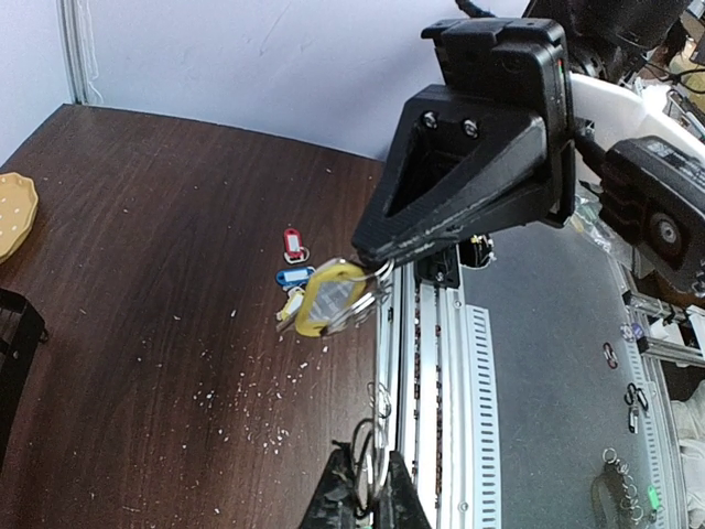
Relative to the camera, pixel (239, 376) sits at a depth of 0.379 metres.
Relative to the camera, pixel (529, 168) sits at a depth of 0.122 metres.
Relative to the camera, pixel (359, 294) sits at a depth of 0.129 metres.
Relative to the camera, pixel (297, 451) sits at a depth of 0.350 metres.
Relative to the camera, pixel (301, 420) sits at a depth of 0.371 metres.
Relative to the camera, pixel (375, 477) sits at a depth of 0.075 metres.
